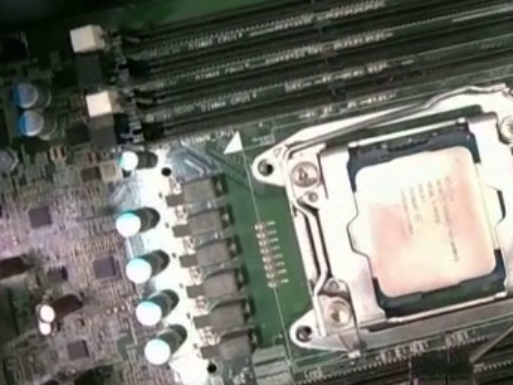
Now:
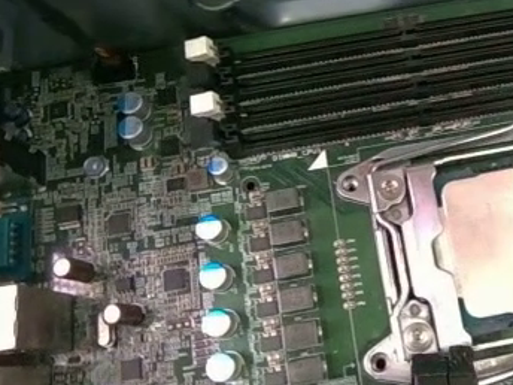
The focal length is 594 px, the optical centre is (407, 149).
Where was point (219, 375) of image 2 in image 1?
[158, 358]
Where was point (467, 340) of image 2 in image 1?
[381, 315]
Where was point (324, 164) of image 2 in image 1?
[238, 147]
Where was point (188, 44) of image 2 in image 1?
[74, 35]
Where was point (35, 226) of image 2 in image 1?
out of view
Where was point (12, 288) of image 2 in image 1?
out of view
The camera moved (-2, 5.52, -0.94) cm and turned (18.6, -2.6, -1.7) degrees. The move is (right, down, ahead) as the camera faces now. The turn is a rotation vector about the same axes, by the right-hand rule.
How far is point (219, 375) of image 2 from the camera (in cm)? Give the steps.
Same point in image 1: (158, 358)
Lens distortion: small
Corrected for the turn = (158, 358) rotated by (-18.6, 2.6, 1.7) degrees = (135, 596)
Parallax in y = 596 − 375 = 221 px
Pixels from centre = 596 − 149 = 447 px
Depth = (focal length × move down − pixels from centre × move ahead) / parallax = (594 × 5.52 − 447 × (-0.94)) / 221 = (3278.88 − (-420.18)) / 221 = 3699.06 / 221 = 16.7 cm
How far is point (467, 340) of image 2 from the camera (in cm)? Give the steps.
Same point in image 1: (381, 315)
Lens distortion: small
Corrected for the turn = (381, 315) rotated by (-18.6, 2.6, 1.7) degrees = (397, 552)
Parallax in y = 552 − 340 = 212 px
Pixels from centre = 552 − 149 = 403 px
Depth = (focal length × move down − pixels from centre × move ahead) / parallax = (594 × 5.52 − 403 × (-0.94)) / 212 = (3278.88 − (-378.82)) / 212 = 3657.7 / 212 = 17.3 cm
